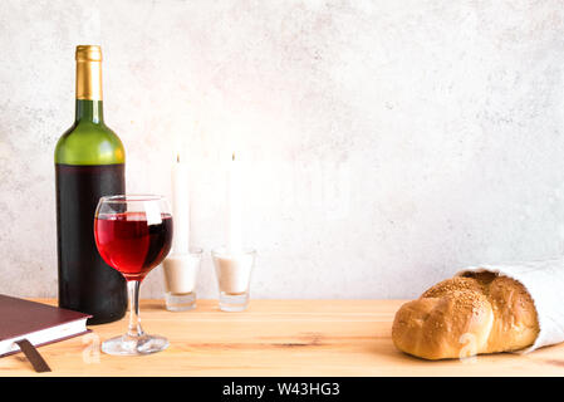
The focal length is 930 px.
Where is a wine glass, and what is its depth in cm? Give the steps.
Pixel: (133, 256)
Opposite edges: (132, 195), (135, 353)
Size in pixels = √((135 − 132)² + (353 − 195)²) = 158 px
True size ≈ 15.7 cm
Distance = focal length × true size / size in pixels = 930 × 15.7 / 158 = 92.4 cm
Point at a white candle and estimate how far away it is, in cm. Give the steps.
Pixel: (180, 206)
Opposite edges: (178, 153), (181, 253)
Size in pixels = √((181 − 178)² + (253 − 153)²) = 100 px
True size ≈ 11.7 cm
Distance = focal length × true size / size in pixels = 930 × 11.7 / 100 = 108.8 cm
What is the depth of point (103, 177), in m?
1.02
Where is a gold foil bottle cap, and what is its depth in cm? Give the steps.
Pixel: (88, 72)
Opposite edges: (88, 45), (89, 99)
Size in pixels = √((89 − 88)² + (99 − 45)²) = 54 px
True size ≈ 5.8 cm
Distance = focal length × true size / size in pixels = 930 × 5.8 / 54 = 99.9 cm
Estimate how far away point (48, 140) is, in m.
1.16
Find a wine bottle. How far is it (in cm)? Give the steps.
Pixel: (83, 194)
Opposite edges: (86, 45), (88, 322)
Size in pixels = √((88 − 86)² + (322 − 45)²) = 277 px
True size ≈ 30.1 cm
Distance = focal length × true size / size in pixels = 930 × 30.1 / 277 = 101.1 cm
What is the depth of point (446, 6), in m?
1.13
